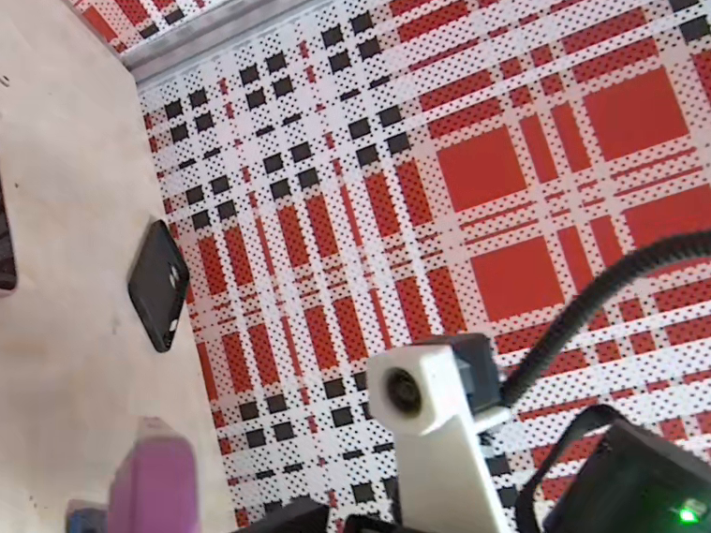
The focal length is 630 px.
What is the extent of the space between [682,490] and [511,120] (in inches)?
19.67

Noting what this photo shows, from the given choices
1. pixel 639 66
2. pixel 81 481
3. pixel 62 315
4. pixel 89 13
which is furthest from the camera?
pixel 639 66

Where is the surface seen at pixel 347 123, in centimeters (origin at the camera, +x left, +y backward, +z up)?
(1.9, -75.2, 14.6)

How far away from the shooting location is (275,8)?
759mm

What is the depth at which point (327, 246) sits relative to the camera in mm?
738

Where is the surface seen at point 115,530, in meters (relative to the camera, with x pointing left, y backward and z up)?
(0.035, -0.086, -0.037)

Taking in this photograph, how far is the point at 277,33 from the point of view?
2.536 ft

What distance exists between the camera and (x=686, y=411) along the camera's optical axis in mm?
696

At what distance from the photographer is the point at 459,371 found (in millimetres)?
273

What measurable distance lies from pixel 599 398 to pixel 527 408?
61mm

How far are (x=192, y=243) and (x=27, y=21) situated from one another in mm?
324

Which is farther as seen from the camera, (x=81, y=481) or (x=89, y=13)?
(x=89, y=13)

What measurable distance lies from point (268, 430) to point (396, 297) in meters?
0.196

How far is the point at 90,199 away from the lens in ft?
1.661

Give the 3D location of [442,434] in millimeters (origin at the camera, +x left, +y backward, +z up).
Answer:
(-31, -272, -64)

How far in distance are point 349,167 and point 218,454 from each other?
330 mm

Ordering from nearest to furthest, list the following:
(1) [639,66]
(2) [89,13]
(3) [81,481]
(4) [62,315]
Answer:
(3) [81,481] < (4) [62,315] < (2) [89,13] < (1) [639,66]

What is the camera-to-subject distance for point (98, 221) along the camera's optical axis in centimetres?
51.0

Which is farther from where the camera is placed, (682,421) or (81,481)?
(682,421)

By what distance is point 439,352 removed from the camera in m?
0.268

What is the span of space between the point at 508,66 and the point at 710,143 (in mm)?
188

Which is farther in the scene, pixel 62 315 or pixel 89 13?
pixel 89 13

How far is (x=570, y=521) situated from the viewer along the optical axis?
1.012 ft
